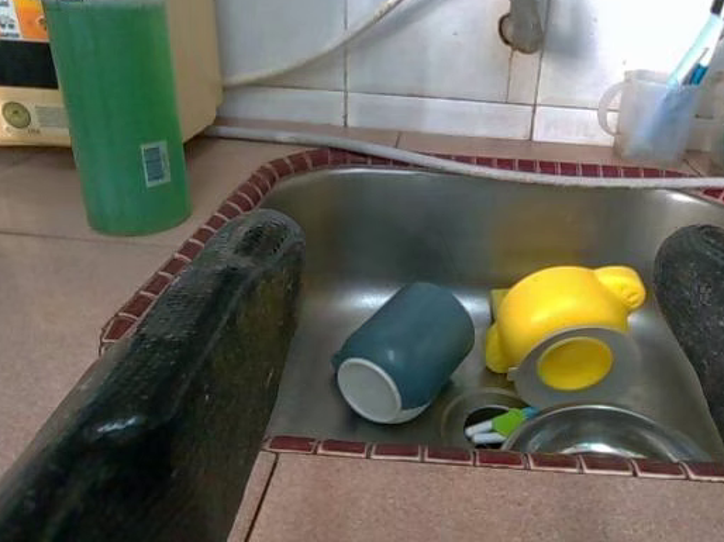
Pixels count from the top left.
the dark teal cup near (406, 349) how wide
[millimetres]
Roughly 78 mm.
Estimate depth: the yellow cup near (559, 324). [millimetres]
423 mm from the camera.
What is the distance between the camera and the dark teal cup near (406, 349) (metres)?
Approximately 0.406 m.
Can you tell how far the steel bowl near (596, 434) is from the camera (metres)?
Around 0.391 m.
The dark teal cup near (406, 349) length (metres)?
Maybe 0.115 m.
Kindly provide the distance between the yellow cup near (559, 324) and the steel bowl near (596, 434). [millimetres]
The distance is about 79 mm.
